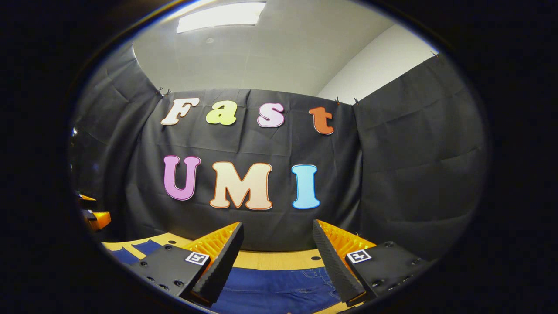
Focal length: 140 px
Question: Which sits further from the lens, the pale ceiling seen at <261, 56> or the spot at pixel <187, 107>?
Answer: The pale ceiling seen at <261, 56>, by depth.

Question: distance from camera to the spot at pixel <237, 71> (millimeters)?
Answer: It's about 1721 mm away.

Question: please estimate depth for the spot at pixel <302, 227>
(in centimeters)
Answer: 75 cm or so.

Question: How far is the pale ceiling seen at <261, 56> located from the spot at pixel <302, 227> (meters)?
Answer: About 2.31 m, straight-line.

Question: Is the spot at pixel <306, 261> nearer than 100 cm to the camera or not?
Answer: Yes.

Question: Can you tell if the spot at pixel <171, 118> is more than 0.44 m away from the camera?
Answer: Yes.

